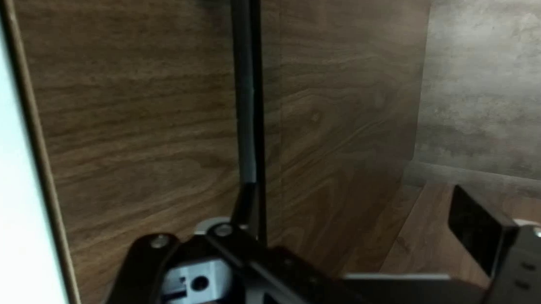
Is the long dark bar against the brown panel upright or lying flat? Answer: It is upright
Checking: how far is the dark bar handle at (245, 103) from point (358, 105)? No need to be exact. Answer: approx 27 cm
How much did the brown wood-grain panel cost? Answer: The photo can't show what the panel cost.
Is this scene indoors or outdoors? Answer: Indoors
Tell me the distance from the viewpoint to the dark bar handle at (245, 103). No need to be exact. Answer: Its depth is about 16 cm.
